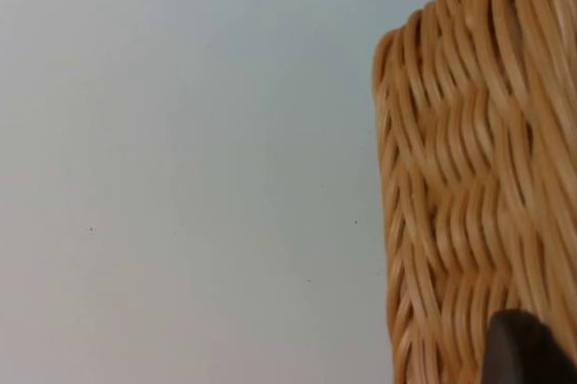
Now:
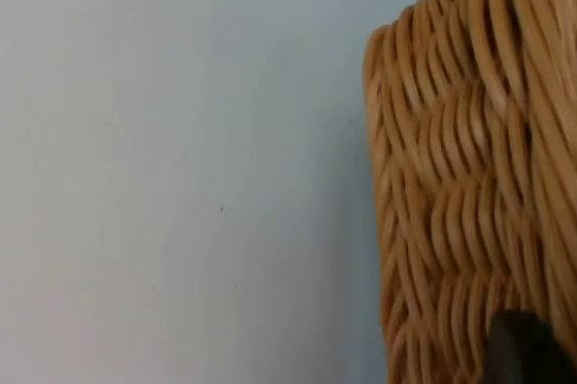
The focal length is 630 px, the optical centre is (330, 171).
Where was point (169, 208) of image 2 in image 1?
[310, 231]
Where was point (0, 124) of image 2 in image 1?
[191, 187]
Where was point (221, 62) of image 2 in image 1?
[337, 118]
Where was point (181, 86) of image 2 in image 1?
[309, 142]
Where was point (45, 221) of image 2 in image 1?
[226, 248]
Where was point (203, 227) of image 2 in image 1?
[337, 243]
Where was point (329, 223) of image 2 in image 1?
hidden
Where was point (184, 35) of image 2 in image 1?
[307, 104]
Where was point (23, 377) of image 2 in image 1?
[223, 353]
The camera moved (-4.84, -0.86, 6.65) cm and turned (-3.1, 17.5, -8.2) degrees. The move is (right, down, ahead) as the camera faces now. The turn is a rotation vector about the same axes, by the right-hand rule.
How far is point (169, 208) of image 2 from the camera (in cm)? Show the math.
Match in image 1: (310, 231)
Lens distortion: small
With the camera's turn undone = (310, 231) rotated by (3.1, -17.5, 8.2) degrees = (104, 181)
Parallax in x = 104 - 169 = -65 px
Pixels from centre = 104 - 330 = -226 px
Depth = (focal length * move right - pixels from centre * move ahead) / parallax = (630 * (-4.84) - (-226) * 6.65) / (-65) = (-3049.2 - (-1502.9)) / (-65) = -1546.3 / (-65) = 23.8 cm
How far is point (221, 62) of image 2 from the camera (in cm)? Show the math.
Match in image 1: (337, 118)
Lens distortion: small
With the camera's turn undone = (337, 118) rotated by (3.1, -17.5, 8.2) degrees = (150, 68)
Parallax in x = 150 - 221 = -71 px
Pixels from centre = 150 - 330 = -180 px
Depth = (focal length * move right - pixels from centre * move ahead) / parallax = (630 * (-4.84) - (-180) * 6.65) / (-71) = (-3049.2 - (-1197)) / (-71) = -1852.2 / (-71) = 26.1 cm
